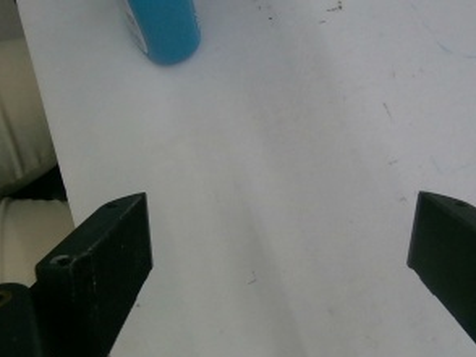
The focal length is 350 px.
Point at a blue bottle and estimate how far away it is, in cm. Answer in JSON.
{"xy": [162, 20], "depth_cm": 22.0}
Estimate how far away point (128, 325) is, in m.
0.222
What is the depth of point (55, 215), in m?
0.378
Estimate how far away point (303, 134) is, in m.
0.254
